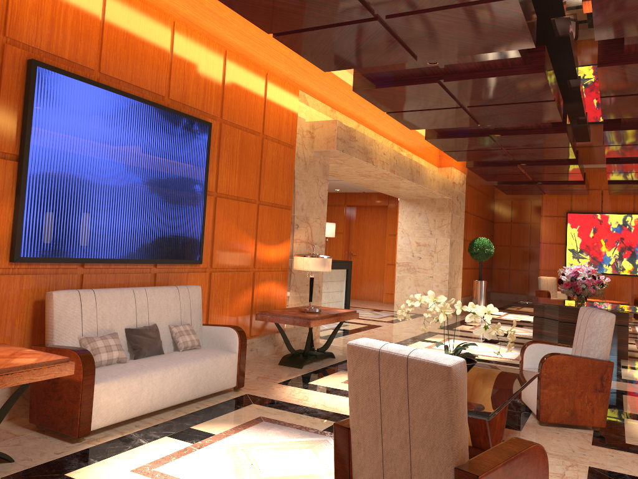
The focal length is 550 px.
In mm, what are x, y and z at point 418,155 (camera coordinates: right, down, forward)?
(2155, -1330, 11897)

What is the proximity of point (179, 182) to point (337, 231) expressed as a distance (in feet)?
35.3

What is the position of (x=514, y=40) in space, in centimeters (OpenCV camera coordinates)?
(173, -156, 488)

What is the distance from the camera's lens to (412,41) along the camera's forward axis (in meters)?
5.03

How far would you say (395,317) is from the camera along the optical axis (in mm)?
11827

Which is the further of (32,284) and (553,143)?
(553,143)

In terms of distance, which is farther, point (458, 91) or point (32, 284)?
point (458, 91)

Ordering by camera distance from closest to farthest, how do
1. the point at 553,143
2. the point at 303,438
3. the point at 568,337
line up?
the point at 303,438
the point at 568,337
the point at 553,143

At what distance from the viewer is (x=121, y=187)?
184 inches

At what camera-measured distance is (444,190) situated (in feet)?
40.9

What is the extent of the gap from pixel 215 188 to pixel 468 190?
11.3 meters

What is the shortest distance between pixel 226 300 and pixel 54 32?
10.3ft

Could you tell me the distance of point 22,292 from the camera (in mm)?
3971

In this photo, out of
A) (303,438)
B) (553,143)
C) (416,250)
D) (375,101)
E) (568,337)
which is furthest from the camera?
(416,250)

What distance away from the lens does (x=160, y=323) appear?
4748mm

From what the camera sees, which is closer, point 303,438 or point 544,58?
point 303,438

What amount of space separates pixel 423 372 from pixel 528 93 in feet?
16.9

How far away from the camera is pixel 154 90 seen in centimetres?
505

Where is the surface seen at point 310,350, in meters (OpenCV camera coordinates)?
(-0.10, 1.64, 6.81)

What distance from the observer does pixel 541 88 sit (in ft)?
20.2

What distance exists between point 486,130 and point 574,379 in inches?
197

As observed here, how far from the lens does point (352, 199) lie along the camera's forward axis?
1570cm

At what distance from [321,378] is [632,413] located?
2.95 meters
